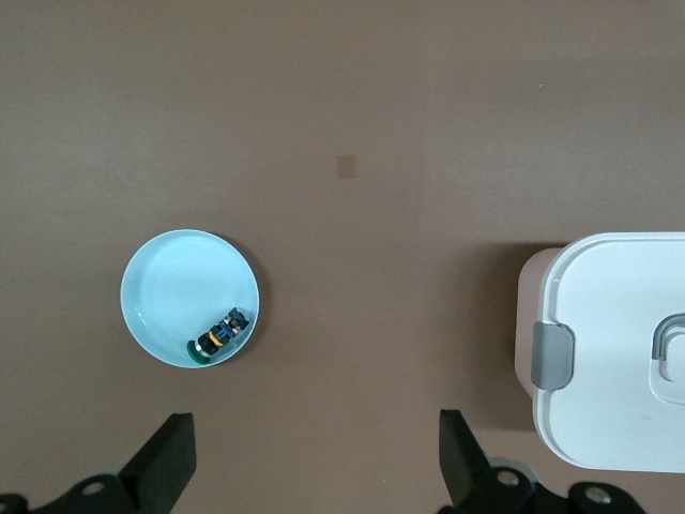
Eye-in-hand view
The spot at pixel (618, 55) vs the spot at pixel (69, 464): is the first one farther from the camera?
No.
Tell me the distance from the camera to the spot at pixel (186, 162). (in inches)
21.4
Tell me which of the spot at pixel (622, 432) and the spot at pixel (346, 313) is more distant from the lens.
spot at pixel (346, 313)
Guess how far the spot at pixel (5, 227) is from the lens. (in inches)
22.1
The spot at pixel (69, 464) from the spot at pixel (186, 162), distance, in inches?
18.4
Where along the depth axis is the spot at pixel (609, 230), counting from the camera, in inches?
21.1
